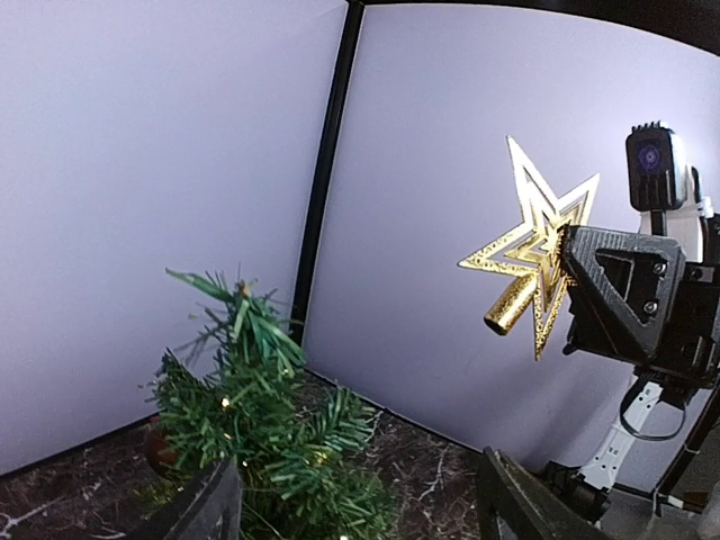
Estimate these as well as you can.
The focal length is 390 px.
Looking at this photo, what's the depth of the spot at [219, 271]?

~75.5 cm.

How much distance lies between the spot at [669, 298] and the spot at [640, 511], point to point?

~78.9 cm.

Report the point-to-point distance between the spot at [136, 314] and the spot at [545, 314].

~64.7 cm.

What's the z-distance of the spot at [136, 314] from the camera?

~60.6 cm.

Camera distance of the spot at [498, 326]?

~14.2 cm.

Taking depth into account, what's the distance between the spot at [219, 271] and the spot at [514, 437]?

~74.2 cm.

